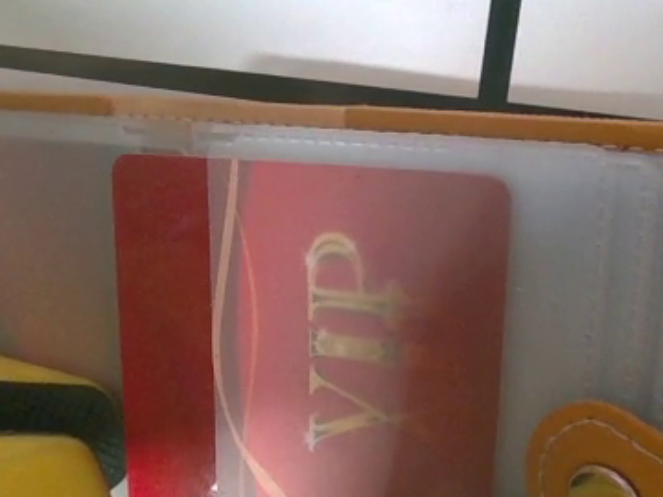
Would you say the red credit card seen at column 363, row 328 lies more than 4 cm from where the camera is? yes
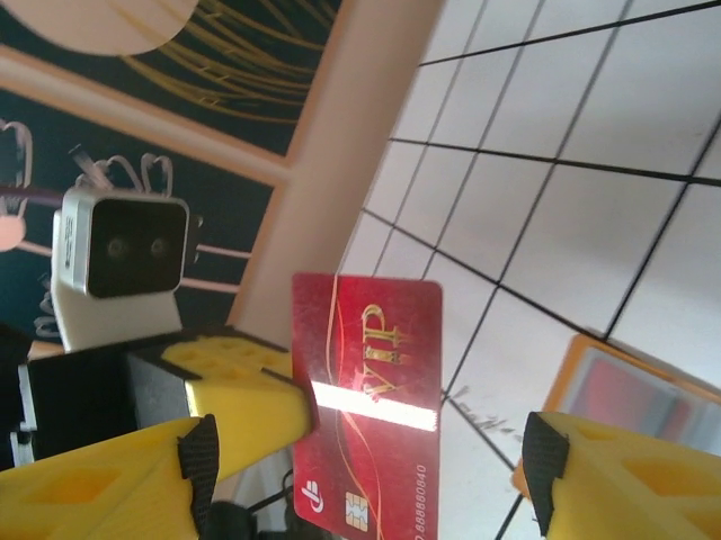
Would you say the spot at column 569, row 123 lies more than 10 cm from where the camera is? yes
